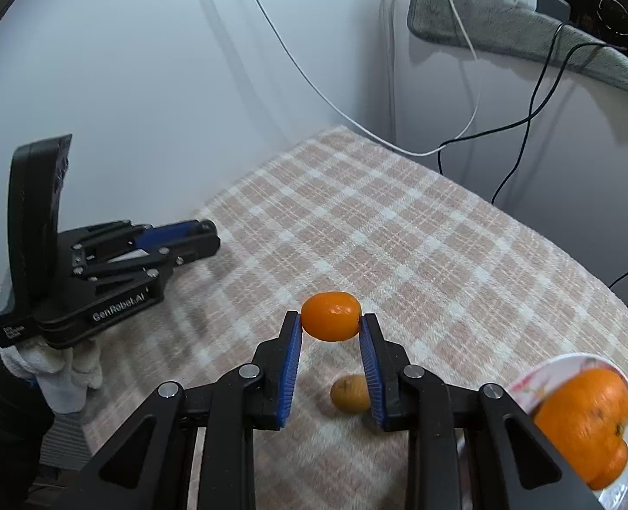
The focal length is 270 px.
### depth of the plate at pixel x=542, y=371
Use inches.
3.9 in.

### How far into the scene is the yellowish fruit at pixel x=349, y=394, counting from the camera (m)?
0.133 m.

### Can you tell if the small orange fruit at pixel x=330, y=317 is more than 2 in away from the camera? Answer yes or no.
Yes.

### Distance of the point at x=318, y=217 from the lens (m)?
0.243 m.

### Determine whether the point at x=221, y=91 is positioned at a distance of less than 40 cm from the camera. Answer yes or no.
Yes.

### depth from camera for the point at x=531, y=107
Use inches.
8.3 in.

